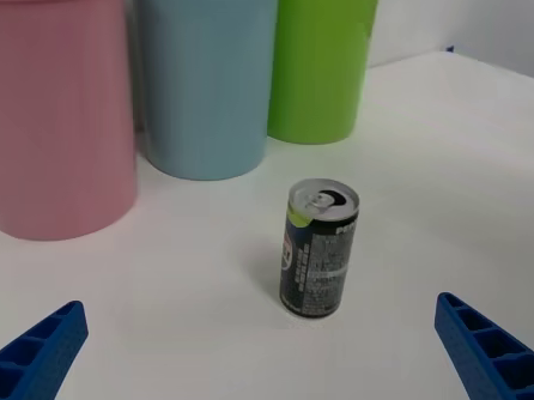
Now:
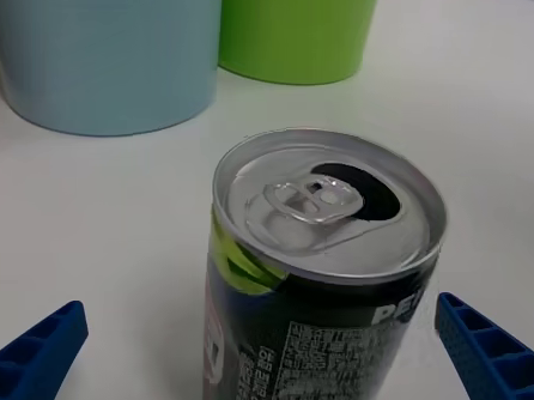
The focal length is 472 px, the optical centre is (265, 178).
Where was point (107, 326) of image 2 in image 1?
[233, 265]
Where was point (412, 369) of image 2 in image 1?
[369, 279]
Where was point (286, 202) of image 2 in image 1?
[311, 200]
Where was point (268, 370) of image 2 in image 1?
[307, 253]
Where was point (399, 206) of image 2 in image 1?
[345, 200]
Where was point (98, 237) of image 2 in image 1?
[219, 230]
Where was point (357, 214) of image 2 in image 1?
[333, 204]
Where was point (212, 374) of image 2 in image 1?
[286, 265]
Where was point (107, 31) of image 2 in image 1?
[214, 126]
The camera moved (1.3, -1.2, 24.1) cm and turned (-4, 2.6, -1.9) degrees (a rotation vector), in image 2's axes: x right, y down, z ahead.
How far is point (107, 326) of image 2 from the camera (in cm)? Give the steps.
Same point in image 1: (233, 265)
Lens distortion: small
With the camera's turn undone = (233, 265) rotated by (4, -2.6, 1.9) degrees = (210, 230)
Shift in x = 210 - 107 = 103 px
Pixels from centre = 210 - 265 = -55 px
Depth = (focal length × move right - pixels from centre × move ahead) / shift = (472 × 1.3 - (-55) × 24.1) / 103 = (613.6 - (-1325.5)) / 103 = 1939.1 / 103 = 18.8 cm
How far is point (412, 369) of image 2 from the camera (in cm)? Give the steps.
Same point in image 1: (369, 279)
Lens distortion: small
With the camera's turn undone = (369, 279) rotated by (4, -2.6, 1.9) degrees = (343, 247)
Shift in y = 247 - 369 = -122 px
Pixels from centre = 247 - 178 = 69 px
Depth = (focal length × move down - pixels from centre × move ahead) / shift = (472 × (-1.2) - 69 × 24.1) / (-122) = (-566.4 - 1662.9) / (-122) = -2229.3 / (-122) = 18.3 cm
